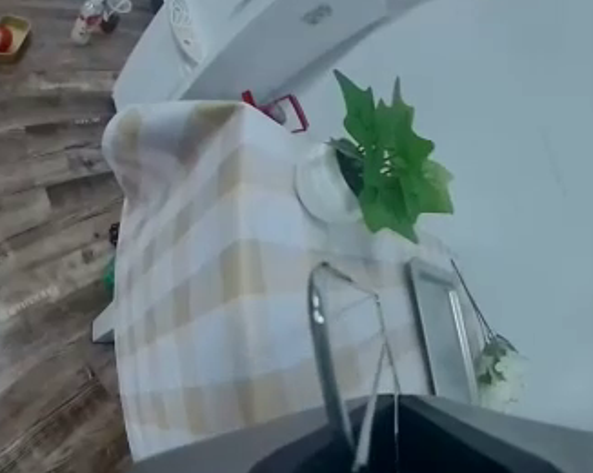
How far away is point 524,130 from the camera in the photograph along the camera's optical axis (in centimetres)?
47.8

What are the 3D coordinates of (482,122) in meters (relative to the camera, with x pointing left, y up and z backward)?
(-0.422, 0.288, -0.533)

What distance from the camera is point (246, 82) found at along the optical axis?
0.72 metres

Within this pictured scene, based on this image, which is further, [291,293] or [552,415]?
[552,415]

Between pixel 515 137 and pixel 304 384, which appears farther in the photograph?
pixel 515 137

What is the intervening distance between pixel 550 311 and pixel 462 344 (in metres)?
0.42

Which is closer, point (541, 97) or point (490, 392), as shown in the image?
point (490, 392)

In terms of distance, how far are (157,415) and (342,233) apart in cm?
22.5

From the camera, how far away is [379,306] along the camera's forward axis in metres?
0.23

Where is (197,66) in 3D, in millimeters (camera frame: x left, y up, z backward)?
(250, 392, -622)

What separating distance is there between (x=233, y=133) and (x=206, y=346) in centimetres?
14.1

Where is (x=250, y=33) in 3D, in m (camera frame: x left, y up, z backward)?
(0.124, 0.432, -0.552)

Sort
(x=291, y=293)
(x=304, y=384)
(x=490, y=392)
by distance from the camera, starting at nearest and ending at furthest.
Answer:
(x=304, y=384), (x=291, y=293), (x=490, y=392)

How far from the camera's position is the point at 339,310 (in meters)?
0.19

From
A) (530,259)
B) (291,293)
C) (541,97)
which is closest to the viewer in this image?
(291,293)

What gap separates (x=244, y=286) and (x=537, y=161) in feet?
2.29

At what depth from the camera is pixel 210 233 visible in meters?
0.19

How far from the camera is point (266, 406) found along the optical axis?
12.8 centimetres

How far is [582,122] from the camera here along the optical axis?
38.8 centimetres

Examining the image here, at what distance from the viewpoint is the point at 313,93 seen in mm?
761

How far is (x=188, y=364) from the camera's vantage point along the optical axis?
0.18 metres

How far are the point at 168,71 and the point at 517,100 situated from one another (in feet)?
2.81

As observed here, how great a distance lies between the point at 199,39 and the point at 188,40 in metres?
0.03
